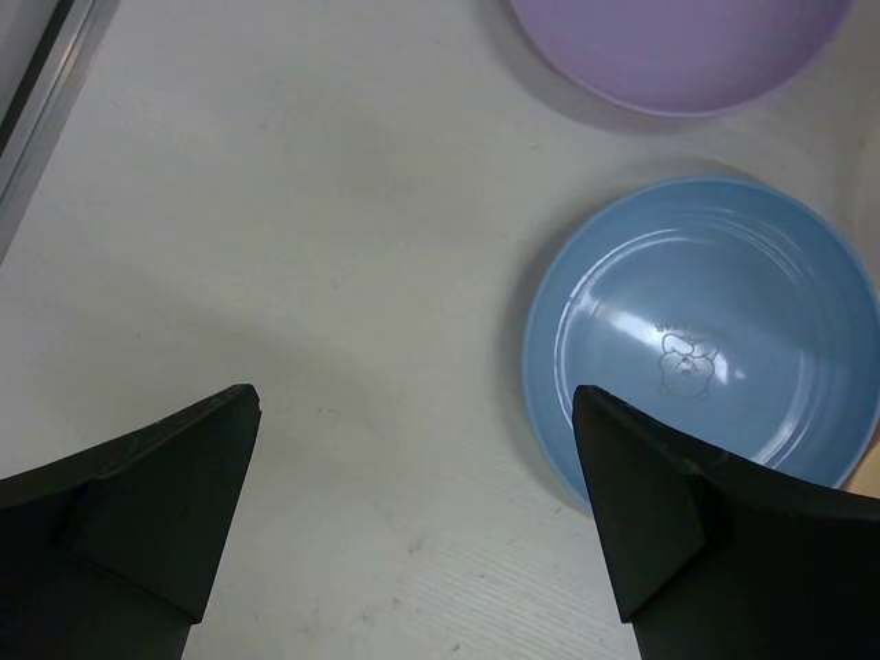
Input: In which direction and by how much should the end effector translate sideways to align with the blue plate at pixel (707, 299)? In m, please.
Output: Right 0.158 m
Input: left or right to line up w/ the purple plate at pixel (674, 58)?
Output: Right
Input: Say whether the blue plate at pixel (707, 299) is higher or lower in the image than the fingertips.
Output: Higher
